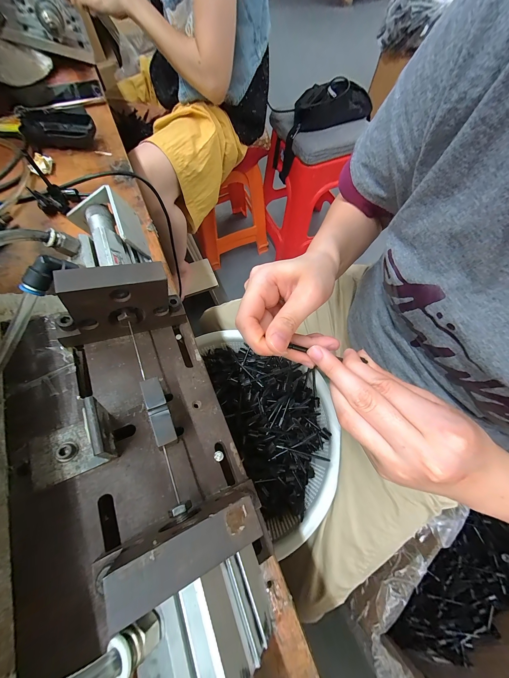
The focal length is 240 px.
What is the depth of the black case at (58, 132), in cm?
38.7
